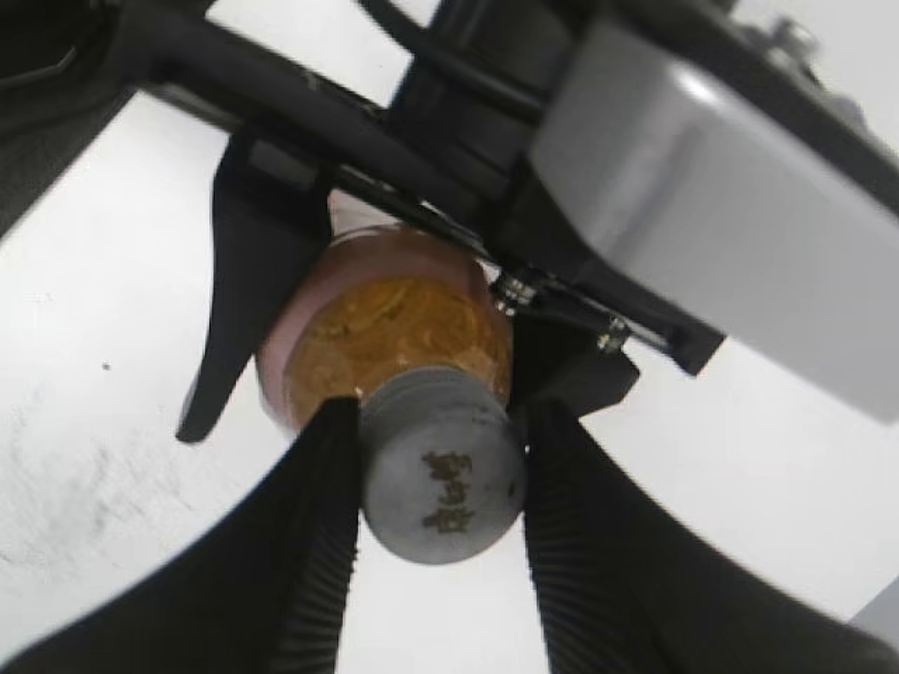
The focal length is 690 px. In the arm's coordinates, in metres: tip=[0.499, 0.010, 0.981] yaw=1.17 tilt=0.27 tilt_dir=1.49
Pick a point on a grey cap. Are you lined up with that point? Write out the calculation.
Grey cap: pixel (443, 471)
Where the gripper would land: (447, 456)
Gap right in the image ≈ -0.003 m
Gap up in the image ≈ 0.003 m
Image right, in the arm's axes = (cos(yaw), sin(yaw)) = (cos(1.17), sin(1.17)) = (0.390, 0.921)
Image up, in the arm's axes = (-sin(yaw), cos(yaw)) = (-0.921, 0.390)
Move = gap right · image right + gap up · image up = -0.003 · (0.390, 0.921) + 0.003 · (-0.921, 0.390) = (-0.004, -0.002) m
Target = tip + move = (0.499, 0.010) + (-0.004, -0.002) = (0.495, 0.008) m
Length of the move = √((-0.004)² + (-0.002)²) = 0.004 m
Lined up (within 0.02 m)? 0.004 < 0.02, so yes
